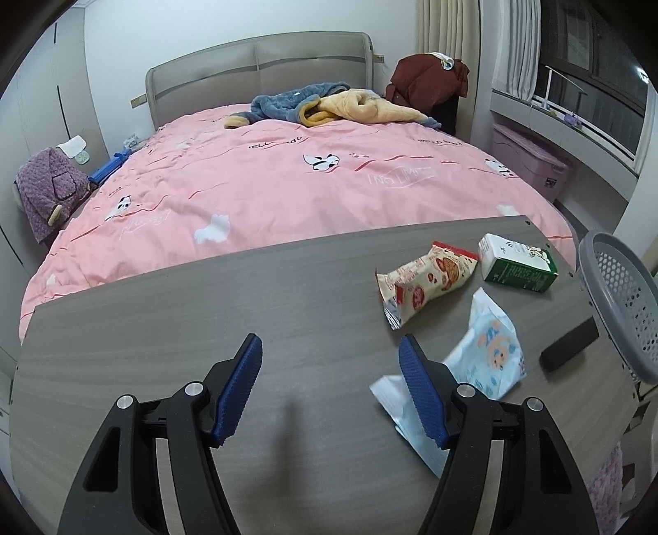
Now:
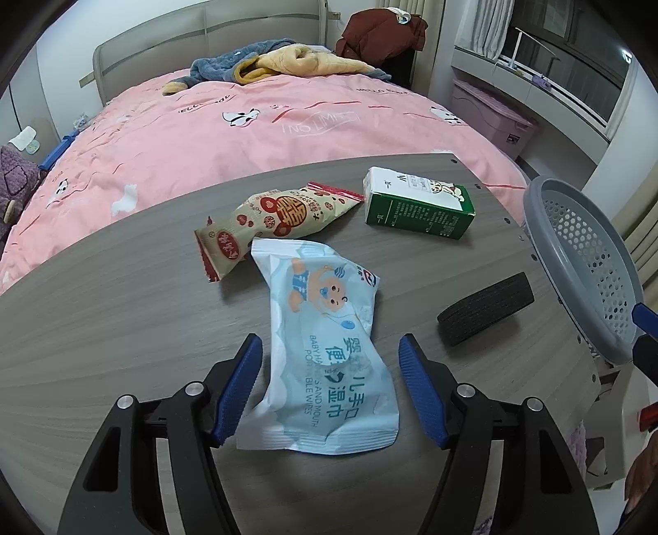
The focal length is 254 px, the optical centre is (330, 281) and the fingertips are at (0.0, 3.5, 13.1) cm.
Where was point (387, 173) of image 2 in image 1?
[499, 240]
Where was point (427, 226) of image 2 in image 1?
[525, 283]
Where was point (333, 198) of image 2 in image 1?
[465, 258]
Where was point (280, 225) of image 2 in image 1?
[448, 282]
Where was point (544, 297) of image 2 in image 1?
[601, 334]
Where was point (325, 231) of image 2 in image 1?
[463, 286]
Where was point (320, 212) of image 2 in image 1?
[464, 271]
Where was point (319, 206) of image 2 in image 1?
[463, 266]
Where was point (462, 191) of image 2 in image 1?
[547, 255]
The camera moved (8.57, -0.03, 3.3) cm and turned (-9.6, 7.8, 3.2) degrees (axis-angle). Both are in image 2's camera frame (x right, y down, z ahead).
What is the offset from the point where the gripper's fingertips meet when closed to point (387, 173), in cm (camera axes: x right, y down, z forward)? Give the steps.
Same point in image 1: (499, 240)
Lens distortion: too large to triangulate
Depth by eye ≈ 17.4 cm
Right of the camera ≈ 4.3 cm
Down from the camera ≈ -8.0 cm
Offset = (right, down, depth) - fingertips = (4.3, -8.0, 17.4) - (0.0, 3.5, 13.1) = (4.3, -11.5, 4.3) cm
Between the fingers? no
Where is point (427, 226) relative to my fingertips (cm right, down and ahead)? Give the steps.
Same point in image 1: (525, 283)
Lens distortion: too large to triangulate
Depth by eye ≈ 17.6 cm
Right of the camera ≈ 7.2 cm
Down from the camera ≈ -4.0 cm
Offset = (right, down, depth) - fingertips = (7.2, -4.0, 17.6) - (0.0, 3.5, 13.1) = (7.2, -7.5, 4.5) cm
Between the fingers? no
